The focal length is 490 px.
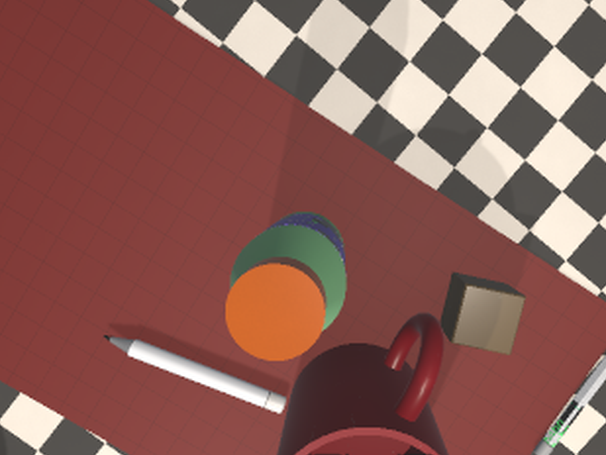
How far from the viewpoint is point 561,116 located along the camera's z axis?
25.1 cm

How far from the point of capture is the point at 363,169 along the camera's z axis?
26.2 centimetres

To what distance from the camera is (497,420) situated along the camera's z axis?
27.0cm

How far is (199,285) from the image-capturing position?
27.5 cm

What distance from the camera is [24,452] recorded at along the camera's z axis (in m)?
0.29

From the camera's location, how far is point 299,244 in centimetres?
17.4

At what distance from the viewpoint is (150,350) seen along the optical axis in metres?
0.27

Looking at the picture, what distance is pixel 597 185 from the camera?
0.25m
